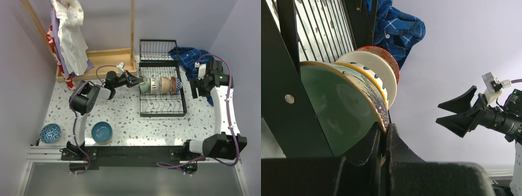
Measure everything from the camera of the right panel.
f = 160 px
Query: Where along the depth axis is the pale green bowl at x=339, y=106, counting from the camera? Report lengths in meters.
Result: That's 0.167 m.
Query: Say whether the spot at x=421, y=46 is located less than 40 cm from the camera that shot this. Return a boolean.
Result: false
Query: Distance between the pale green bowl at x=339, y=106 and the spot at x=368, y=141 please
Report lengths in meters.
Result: Best guess: 0.084 m.
